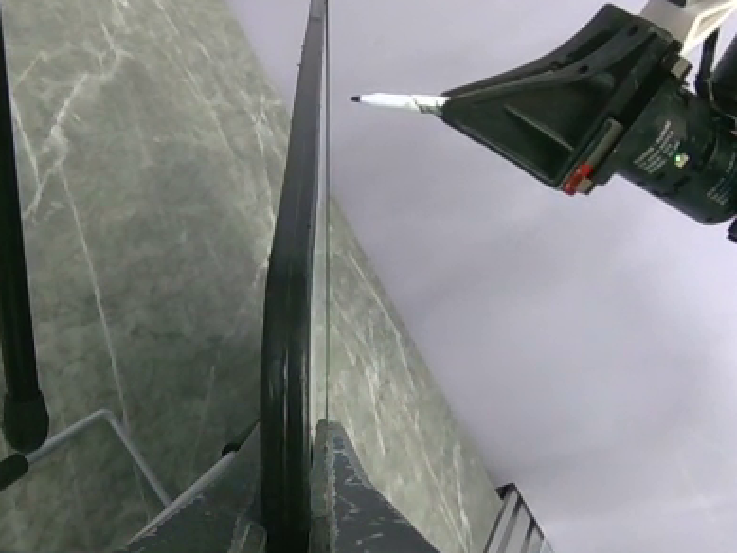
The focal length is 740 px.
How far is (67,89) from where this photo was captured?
1.578 feet

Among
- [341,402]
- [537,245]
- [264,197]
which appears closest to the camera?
[341,402]

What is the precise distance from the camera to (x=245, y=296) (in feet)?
1.776

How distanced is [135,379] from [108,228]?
10.2cm

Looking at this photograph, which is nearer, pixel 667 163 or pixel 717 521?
pixel 667 163

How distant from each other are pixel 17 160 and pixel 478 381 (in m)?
0.533

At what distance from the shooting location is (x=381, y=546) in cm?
8.1

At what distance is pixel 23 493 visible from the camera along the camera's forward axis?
0.306m

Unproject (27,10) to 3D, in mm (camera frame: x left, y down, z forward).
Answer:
(222, -172, 488)

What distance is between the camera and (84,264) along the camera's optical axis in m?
0.413

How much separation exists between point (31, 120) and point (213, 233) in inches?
5.97

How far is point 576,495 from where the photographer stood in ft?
2.579

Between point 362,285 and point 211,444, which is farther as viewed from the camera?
point 362,285

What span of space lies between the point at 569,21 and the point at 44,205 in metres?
0.525

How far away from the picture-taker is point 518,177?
0.762m

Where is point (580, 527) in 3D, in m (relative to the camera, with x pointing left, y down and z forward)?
(-0.230, 0.273, 0.790)

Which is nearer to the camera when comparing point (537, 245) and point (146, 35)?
point (146, 35)

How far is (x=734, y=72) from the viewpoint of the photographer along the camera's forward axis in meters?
0.457

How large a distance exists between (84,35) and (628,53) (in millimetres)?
363

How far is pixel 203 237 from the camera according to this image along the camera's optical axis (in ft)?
1.747

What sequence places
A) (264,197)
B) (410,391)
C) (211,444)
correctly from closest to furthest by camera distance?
(211,444) → (264,197) → (410,391)

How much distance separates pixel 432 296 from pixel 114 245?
42.7 centimetres

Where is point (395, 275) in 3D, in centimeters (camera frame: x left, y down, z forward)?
(-2.8, 0.1, 81.7)
